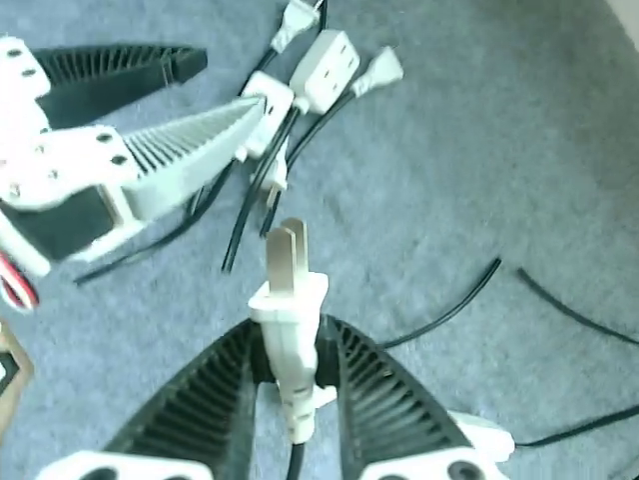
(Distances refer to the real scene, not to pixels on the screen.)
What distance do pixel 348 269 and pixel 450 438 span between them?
8.97 inches

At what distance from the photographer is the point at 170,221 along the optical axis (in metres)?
0.29

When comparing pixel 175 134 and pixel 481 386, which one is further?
pixel 481 386

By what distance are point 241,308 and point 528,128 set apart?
258 mm

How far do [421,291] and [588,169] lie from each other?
0.17 meters

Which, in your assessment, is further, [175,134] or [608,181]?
[608,181]

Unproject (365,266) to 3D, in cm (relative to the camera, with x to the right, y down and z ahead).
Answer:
(2.4, 1.8, 31.3)

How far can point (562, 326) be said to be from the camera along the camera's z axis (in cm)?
33.9

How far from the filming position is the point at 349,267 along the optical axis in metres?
0.31

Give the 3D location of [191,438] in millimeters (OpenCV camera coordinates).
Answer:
(-26, 36, 83)

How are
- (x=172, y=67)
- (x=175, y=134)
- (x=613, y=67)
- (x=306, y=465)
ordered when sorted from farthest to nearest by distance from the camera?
(x=613, y=67) > (x=306, y=465) > (x=172, y=67) > (x=175, y=134)

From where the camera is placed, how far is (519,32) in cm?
36.3

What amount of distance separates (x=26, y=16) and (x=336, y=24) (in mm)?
208

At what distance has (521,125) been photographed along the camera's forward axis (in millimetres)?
352

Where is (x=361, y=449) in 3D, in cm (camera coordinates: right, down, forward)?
(0.6, 3.8, 8.2)

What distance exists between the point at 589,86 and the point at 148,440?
41.0 cm

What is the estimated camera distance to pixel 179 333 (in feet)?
0.93

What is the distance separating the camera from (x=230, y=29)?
0.32 m

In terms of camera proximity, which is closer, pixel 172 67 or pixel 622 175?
pixel 172 67

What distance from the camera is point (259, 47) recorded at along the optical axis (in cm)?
31.8

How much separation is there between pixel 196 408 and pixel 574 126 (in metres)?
0.37

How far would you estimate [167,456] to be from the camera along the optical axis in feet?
0.25

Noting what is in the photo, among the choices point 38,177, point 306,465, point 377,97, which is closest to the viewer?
point 38,177
